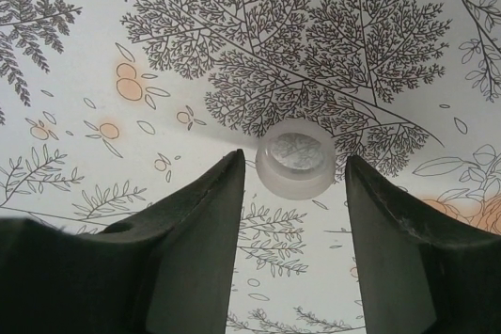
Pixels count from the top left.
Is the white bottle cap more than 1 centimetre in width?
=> yes
